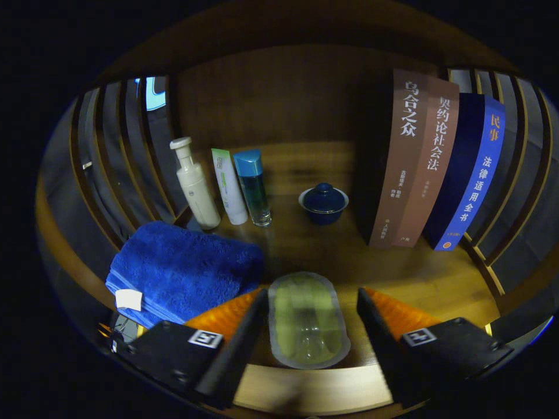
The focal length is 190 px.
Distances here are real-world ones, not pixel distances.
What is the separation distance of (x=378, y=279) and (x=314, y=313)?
9.8 centimetres

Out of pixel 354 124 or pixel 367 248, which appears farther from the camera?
pixel 354 124

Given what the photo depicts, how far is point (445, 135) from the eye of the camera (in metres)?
0.122

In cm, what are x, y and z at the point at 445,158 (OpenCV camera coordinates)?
(16.9, -6.6, 13.7)

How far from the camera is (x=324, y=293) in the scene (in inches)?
6.83

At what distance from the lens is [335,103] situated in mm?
258

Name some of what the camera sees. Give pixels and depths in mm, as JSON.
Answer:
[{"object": "flat translucent packet", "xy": [308, 319], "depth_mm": 152}, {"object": "counter", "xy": [437, 279], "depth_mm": 167}]

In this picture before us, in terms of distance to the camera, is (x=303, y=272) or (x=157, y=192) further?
(x=157, y=192)

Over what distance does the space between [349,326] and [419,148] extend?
0.224 metres

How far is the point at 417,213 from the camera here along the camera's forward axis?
19.0 centimetres

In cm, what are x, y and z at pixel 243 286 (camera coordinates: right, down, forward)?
(-4.2, 9.3, 18.8)

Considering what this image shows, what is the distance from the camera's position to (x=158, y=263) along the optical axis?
0.183m

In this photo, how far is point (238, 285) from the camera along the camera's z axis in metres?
0.174

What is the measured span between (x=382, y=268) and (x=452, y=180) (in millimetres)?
163

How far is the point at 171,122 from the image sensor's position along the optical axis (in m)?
0.290

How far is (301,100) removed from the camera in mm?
266

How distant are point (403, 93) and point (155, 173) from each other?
365mm

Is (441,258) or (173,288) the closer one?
(173,288)
